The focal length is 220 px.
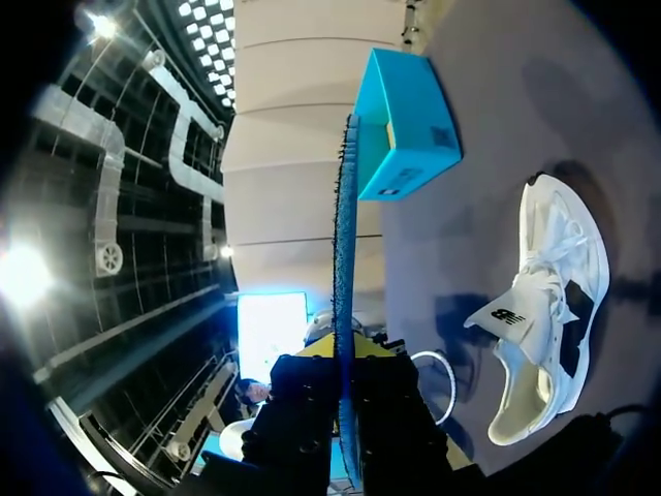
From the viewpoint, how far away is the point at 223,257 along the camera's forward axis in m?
5.405

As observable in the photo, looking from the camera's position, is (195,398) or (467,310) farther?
(195,398)

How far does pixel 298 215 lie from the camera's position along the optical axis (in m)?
1.819

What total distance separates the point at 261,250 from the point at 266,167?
0.738 metres

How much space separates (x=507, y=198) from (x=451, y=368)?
1.242 feet

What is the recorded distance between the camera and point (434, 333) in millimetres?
503

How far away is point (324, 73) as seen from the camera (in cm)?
159.1

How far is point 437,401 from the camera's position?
1.479ft

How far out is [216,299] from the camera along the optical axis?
508.9 cm

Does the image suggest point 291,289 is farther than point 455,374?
Yes

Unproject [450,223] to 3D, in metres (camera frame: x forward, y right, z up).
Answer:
(0.418, 0.222, 0.064)

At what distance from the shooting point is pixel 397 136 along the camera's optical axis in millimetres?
320

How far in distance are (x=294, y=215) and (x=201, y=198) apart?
4.304 m

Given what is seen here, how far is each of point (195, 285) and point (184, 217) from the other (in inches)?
64.62

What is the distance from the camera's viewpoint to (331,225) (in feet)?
6.169

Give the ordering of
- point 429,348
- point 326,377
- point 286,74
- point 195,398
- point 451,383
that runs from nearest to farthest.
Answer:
point 326,377, point 451,383, point 429,348, point 286,74, point 195,398

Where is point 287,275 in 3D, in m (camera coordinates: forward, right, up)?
(1.969, -0.536, -0.196)

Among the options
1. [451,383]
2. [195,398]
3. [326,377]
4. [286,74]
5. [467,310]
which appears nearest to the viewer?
[326,377]

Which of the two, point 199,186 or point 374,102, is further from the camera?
point 199,186

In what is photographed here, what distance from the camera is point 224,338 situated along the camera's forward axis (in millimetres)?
5205

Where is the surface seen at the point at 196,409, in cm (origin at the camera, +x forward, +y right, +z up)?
(313.4, -341.7, -357.4)

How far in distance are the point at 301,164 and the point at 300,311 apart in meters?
1.265

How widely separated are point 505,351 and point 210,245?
6.096 m
